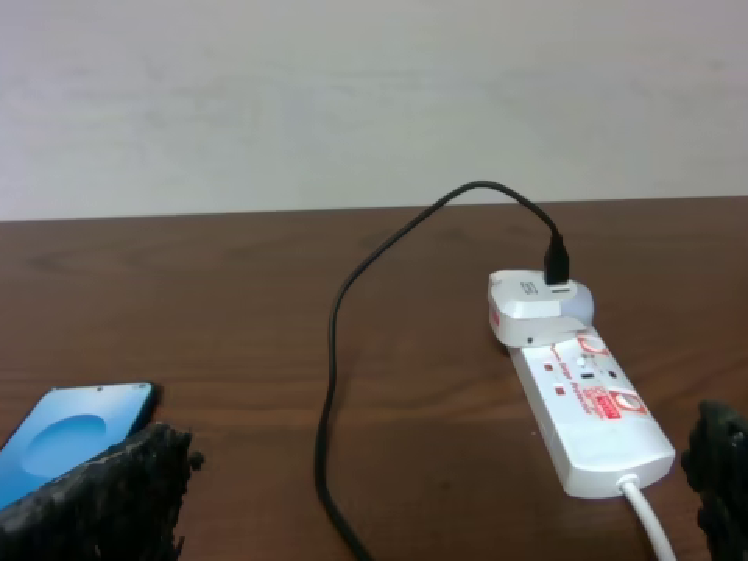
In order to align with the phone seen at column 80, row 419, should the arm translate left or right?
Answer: Left
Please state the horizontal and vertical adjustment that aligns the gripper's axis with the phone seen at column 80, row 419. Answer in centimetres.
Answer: 21.3 cm to the left, then 13.9 cm down
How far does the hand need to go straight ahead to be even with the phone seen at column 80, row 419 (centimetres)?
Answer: 17.4 cm
